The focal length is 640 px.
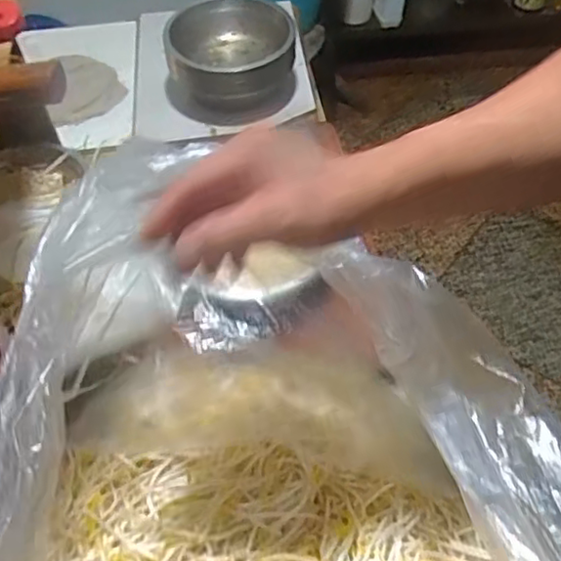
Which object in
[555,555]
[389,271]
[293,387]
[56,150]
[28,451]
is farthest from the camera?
[56,150]

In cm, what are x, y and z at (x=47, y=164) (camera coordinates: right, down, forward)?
(-31.4, -15.7, 86.0)

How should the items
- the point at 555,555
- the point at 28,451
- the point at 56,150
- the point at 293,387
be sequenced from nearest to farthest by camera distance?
1. the point at 28,451
2. the point at 555,555
3. the point at 293,387
4. the point at 56,150

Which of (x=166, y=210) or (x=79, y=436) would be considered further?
(x=79, y=436)

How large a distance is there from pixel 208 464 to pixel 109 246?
0.23 meters

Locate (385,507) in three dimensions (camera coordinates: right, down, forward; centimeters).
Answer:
(8.9, 19.2, 55.3)

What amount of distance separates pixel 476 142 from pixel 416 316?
0.569ft

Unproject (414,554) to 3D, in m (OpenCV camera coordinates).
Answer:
(0.108, 0.219, 0.522)

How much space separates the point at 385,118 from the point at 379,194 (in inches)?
69.26

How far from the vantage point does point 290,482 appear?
1.787 feet

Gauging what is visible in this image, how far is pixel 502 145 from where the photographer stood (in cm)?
39.8

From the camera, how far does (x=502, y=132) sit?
1.319 feet

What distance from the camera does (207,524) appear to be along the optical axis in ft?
1.70

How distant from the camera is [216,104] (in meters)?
0.93

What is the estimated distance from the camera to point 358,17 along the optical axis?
1977mm

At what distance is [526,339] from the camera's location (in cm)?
155.0

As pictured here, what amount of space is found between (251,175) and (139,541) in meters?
0.31

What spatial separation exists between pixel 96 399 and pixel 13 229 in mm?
277

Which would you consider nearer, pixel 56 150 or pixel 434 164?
pixel 434 164

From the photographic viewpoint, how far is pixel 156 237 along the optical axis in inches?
15.65

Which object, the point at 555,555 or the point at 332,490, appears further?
the point at 332,490

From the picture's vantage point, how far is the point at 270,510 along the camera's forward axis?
0.53 metres

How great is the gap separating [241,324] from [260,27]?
0.60 meters
